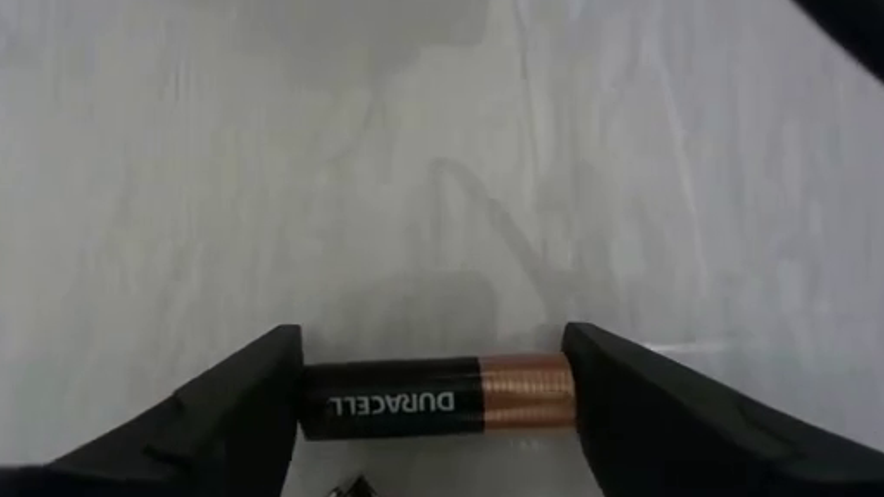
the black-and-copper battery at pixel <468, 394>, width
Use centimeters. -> 1.3 centimeters
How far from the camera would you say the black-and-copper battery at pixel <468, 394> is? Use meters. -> 0.095 meters
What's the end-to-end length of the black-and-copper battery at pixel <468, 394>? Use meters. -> 0.047 meters
